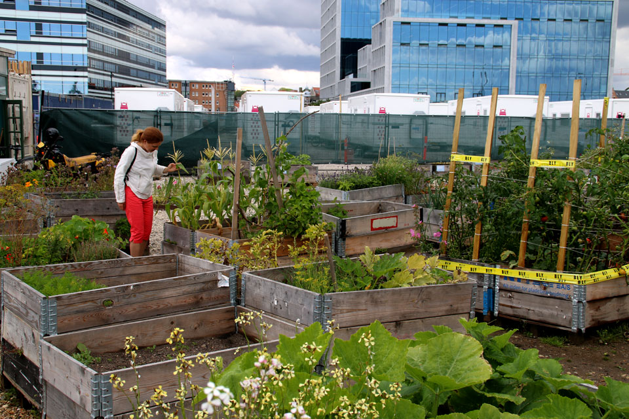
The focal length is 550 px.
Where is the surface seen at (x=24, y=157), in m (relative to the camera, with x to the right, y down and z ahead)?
(-7.99, -1.44, 15.26)

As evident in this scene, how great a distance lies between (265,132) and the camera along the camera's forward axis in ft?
18.0

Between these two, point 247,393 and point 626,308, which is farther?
point 626,308

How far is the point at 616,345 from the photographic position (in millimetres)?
4816

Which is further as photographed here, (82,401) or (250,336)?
(250,336)

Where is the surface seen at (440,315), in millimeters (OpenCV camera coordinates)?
(932, 782, 4090)

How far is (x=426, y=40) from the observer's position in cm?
7000

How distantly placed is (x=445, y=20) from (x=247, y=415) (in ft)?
242

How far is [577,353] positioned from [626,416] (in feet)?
11.5

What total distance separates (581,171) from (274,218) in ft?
9.31

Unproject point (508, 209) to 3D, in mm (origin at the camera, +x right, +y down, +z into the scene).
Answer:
(1785, -3, 5086)

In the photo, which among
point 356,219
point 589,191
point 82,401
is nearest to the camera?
point 82,401

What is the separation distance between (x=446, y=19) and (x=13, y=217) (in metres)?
71.0

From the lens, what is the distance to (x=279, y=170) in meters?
5.66

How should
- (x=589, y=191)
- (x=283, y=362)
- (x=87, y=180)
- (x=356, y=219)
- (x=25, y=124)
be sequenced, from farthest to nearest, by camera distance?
(x=25, y=124), (x=87, y=180), (x=356, y=219), (x=589, y=191), (x=283, y=362)

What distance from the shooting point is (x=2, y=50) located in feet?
46.7

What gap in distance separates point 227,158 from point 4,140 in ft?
20.3

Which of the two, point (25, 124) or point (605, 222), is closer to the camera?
point (605, 222)

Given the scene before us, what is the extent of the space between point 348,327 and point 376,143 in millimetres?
18671

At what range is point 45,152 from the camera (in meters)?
9.88

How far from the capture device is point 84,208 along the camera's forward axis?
23.7 feet

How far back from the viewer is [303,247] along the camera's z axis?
4898 mm

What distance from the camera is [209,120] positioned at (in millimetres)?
20312
